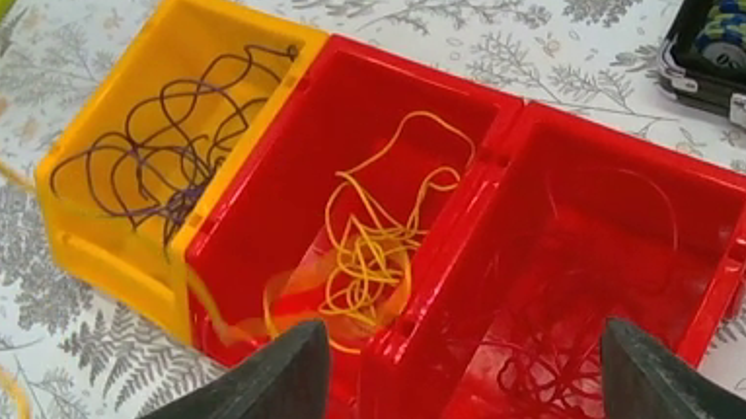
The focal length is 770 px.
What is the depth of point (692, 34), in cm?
41.2
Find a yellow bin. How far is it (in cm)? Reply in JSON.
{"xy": [199, 36], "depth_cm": 46.5}
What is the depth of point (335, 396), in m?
0.36
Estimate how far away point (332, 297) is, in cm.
42.8
